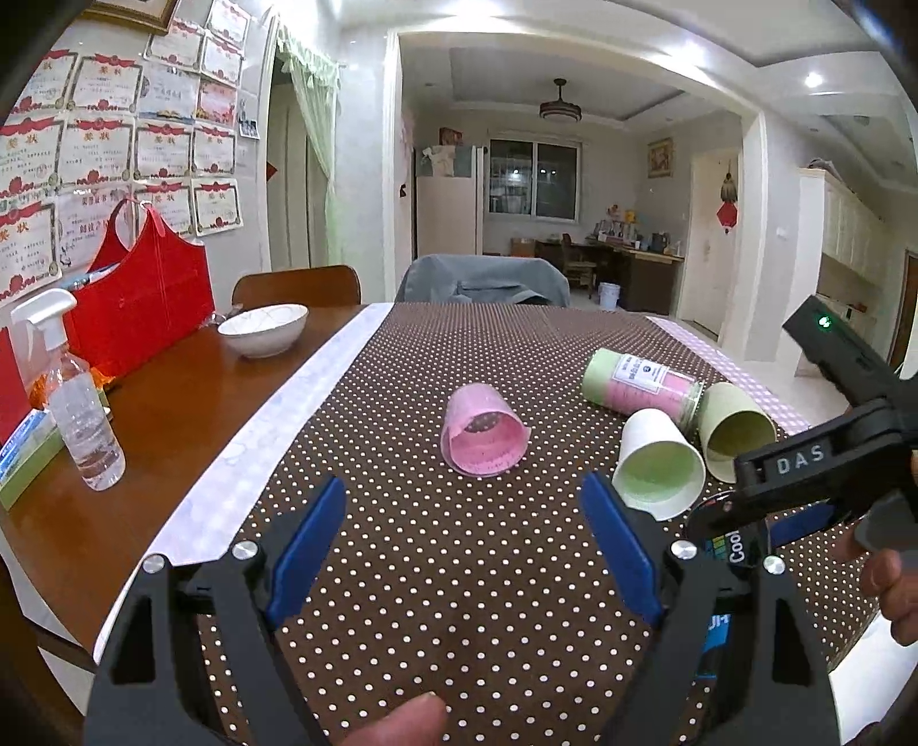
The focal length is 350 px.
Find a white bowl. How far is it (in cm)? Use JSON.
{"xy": [259, 333], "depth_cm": 48.3}
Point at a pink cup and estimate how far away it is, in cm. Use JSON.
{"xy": [482, 441], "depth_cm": 29.7}
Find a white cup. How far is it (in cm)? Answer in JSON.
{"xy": [658, 477], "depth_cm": 25.0}
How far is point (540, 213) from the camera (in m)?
4.60
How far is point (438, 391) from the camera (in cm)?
42.6
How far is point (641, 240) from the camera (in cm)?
402.8
